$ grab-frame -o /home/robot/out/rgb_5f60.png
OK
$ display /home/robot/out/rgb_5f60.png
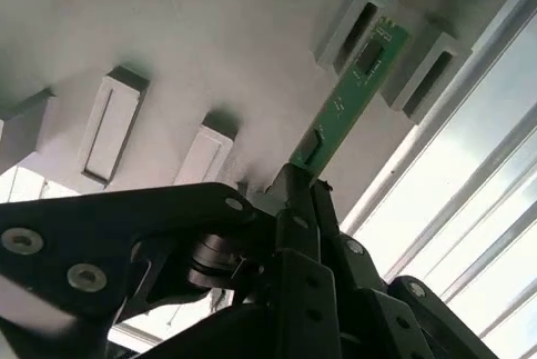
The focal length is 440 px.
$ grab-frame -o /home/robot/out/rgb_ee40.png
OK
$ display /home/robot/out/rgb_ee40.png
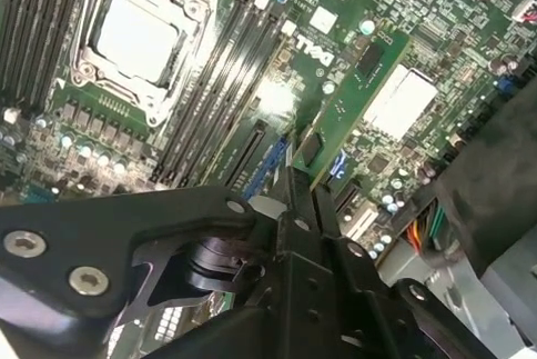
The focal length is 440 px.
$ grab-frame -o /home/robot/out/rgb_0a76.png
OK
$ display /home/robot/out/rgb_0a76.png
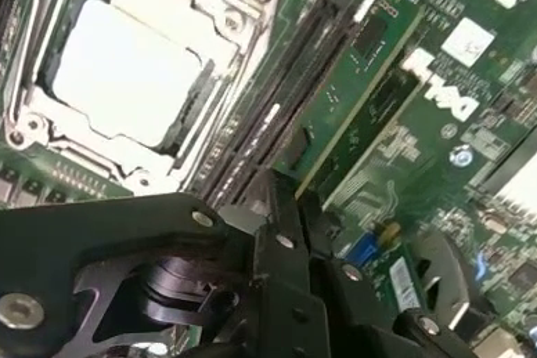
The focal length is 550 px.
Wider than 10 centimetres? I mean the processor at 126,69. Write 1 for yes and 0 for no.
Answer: 0
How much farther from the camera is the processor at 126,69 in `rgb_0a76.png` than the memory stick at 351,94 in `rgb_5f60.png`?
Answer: 2.5 centimetres
